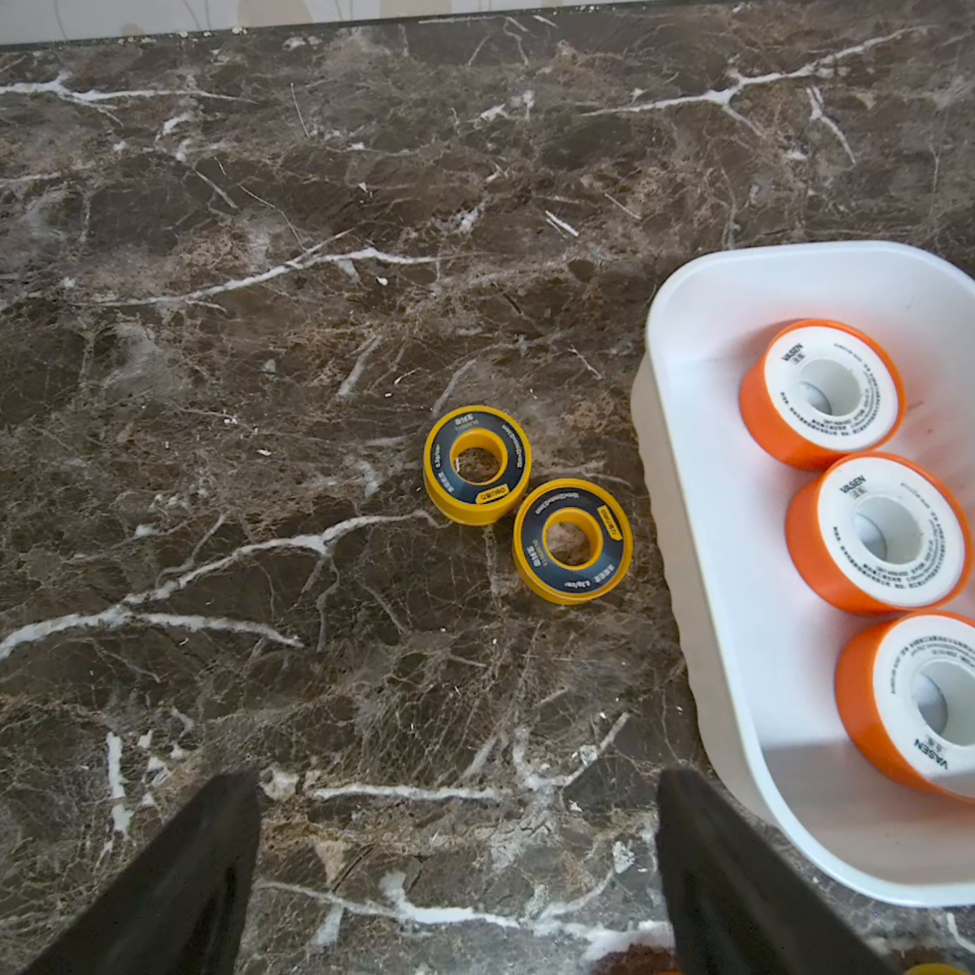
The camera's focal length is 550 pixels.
Tell me if the orange sealing tape spool at (819, 388) is wider than 50 millimetres.
A) No
B) Yes
B
I'd like the distance from the camera to the orange sealing tape spool at (819, 388).
A) 467 millimetres
B) 174 millimetres
C) 285 millimetres
D) 106 millimetres
C
the plain yellow plastic tape spool at (472, 503), width
A) 33 millimetres
B) 54 millimetres
C) 20 millimetres
B
